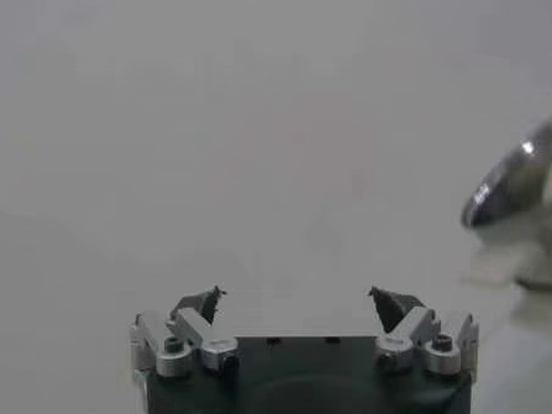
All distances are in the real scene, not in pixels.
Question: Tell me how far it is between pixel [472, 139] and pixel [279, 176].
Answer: 332mm.

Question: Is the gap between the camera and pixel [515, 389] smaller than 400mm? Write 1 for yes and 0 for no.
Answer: 0

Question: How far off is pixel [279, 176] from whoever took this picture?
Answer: 636mm.

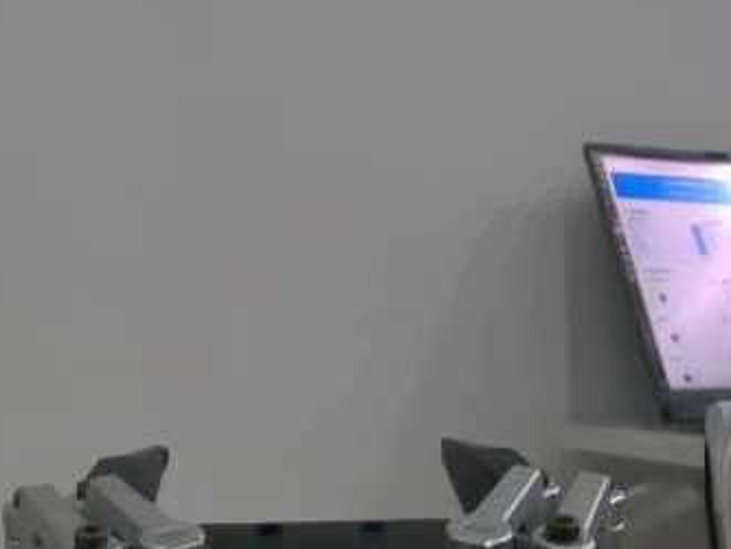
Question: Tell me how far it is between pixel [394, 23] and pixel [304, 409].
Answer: 385mm.

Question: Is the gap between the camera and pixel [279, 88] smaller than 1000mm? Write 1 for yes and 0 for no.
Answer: 1

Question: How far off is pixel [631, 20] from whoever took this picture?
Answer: 854mm.

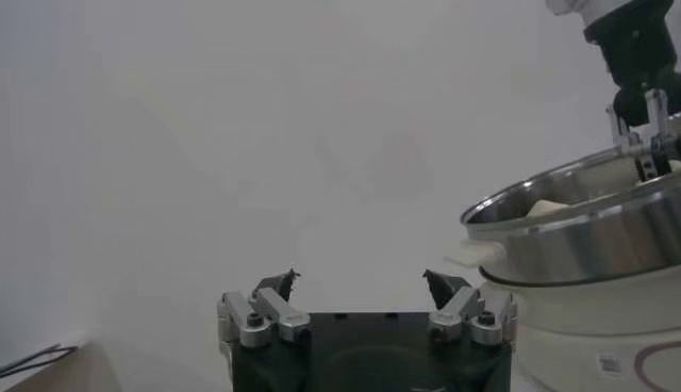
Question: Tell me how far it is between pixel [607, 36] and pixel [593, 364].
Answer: 295mm.

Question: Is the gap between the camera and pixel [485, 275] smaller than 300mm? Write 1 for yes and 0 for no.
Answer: 0

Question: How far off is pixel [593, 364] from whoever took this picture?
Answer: 314mm.

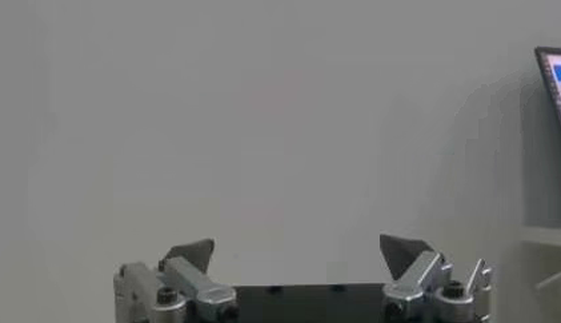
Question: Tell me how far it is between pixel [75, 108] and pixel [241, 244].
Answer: 275mm.

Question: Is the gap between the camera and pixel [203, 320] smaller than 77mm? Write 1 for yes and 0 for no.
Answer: 0

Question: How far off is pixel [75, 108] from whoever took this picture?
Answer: 556mm.

